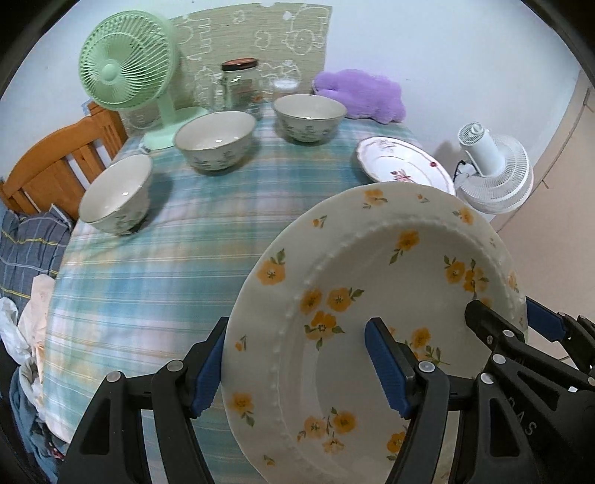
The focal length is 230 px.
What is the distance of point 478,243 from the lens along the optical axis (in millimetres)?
109

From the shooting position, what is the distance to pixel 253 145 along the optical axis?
0.367 metres

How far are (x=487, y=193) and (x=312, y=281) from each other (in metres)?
0.686

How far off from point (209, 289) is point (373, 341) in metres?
0.185

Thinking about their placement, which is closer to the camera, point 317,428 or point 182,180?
point 317,428

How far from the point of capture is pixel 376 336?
9.9 cm

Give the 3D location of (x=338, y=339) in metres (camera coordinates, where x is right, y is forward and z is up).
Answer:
(0.021, 0.115, -0.042)

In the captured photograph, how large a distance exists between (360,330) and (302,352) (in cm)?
3.6

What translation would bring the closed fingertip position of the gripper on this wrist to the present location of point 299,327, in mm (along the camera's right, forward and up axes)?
(0, -29, 4)

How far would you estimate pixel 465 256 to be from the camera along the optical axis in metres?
0.114

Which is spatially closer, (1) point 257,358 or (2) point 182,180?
(1) point 257,358

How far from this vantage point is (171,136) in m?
0.363

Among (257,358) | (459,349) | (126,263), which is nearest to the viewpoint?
(257,358)

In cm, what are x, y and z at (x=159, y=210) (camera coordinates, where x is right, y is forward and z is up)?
(-20.4, 28.2, 7.1)

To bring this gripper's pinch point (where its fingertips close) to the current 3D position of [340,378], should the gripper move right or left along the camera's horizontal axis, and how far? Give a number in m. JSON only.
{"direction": "right", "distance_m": 0.023}

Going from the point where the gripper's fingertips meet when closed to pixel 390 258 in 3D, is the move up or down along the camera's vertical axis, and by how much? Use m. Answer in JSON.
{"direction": "up", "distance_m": 0.035}

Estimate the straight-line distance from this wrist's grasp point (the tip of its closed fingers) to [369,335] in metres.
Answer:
0.042

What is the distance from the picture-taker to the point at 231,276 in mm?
240

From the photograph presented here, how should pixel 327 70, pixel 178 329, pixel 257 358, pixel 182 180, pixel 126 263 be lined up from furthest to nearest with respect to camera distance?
pixel 327 70 → pixel 182 180 → pixel 126 263 → pixel 178 329 → pixel 257 358

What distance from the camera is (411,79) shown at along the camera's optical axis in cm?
41.6

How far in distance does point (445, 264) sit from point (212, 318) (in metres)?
0.210

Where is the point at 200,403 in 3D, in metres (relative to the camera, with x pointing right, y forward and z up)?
(-0.035, 0.063, -0.051)

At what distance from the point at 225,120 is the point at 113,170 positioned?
0.198 m

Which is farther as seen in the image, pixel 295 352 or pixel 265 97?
pixel 265 97

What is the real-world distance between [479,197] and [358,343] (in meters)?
0.665

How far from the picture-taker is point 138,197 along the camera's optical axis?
0.212 meters
